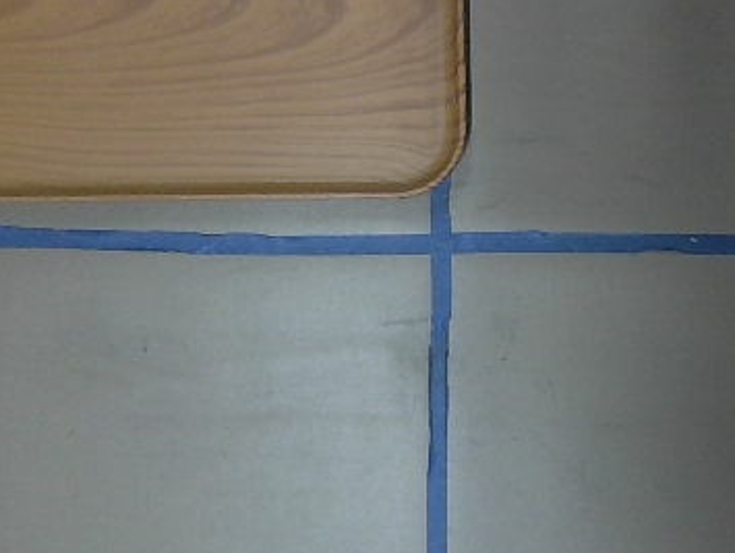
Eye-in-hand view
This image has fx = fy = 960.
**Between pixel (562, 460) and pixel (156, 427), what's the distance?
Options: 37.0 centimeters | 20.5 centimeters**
20.5 centimeters

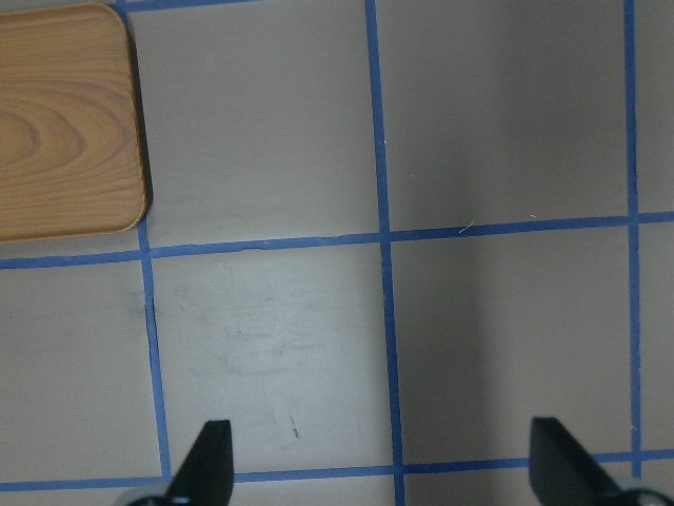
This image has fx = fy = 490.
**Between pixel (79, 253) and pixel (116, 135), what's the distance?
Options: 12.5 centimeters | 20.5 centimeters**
12.5 centimeters

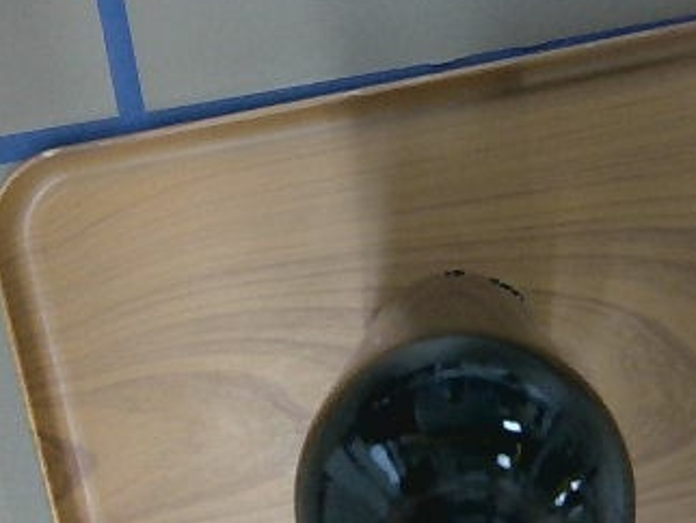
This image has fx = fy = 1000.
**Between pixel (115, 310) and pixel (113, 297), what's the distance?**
0.5 centimeters

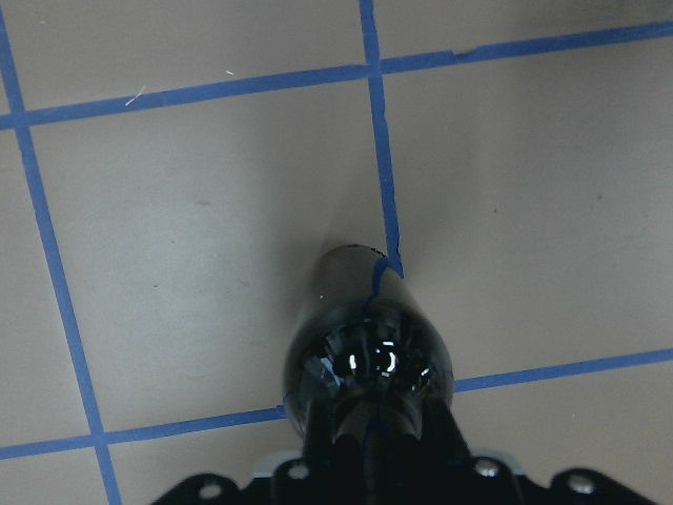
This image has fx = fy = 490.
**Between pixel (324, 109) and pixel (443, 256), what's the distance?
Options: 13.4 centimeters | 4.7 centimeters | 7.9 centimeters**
13.4 centimeters

